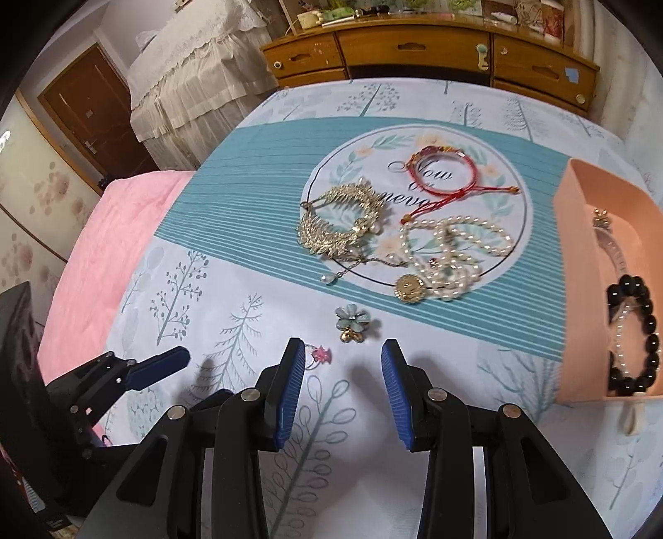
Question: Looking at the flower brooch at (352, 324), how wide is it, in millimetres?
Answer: 22 millimetres wide.

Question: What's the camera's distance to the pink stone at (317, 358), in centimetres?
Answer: It's roughly 15.9 centimetres from the lens.

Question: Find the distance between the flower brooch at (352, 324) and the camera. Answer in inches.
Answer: Maybe 6.4 inches.

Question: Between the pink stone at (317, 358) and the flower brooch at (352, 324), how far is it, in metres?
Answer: 0.032 metres

